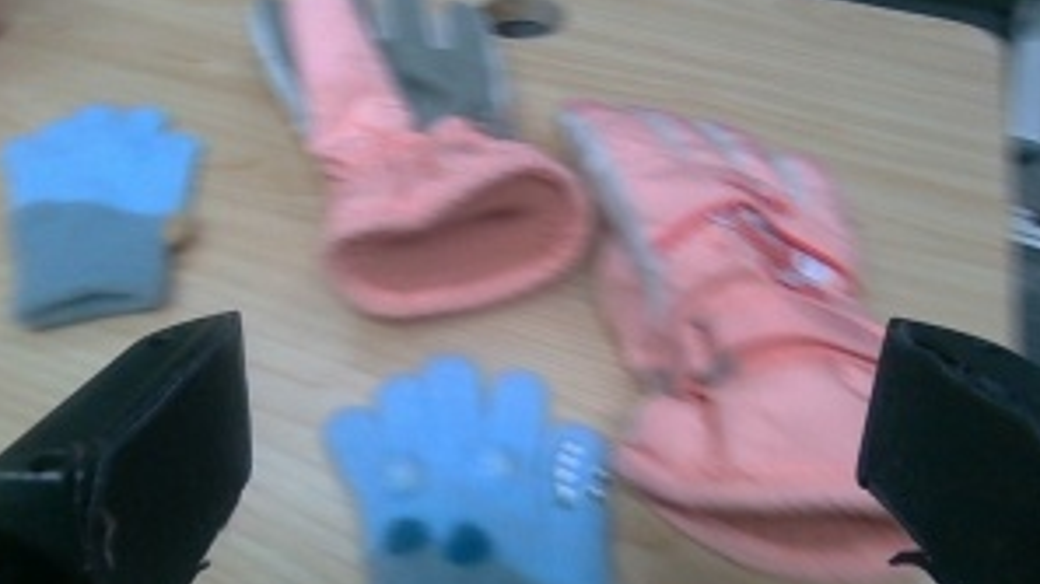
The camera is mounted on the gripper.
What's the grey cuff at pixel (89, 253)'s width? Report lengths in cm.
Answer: 5.8 cm
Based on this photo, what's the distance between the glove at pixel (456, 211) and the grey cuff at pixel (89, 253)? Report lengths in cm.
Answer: 14.7 cm
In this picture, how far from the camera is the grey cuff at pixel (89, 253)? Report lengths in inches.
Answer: 11.5 in
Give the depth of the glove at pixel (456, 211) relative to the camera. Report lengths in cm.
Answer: 26.0 cm
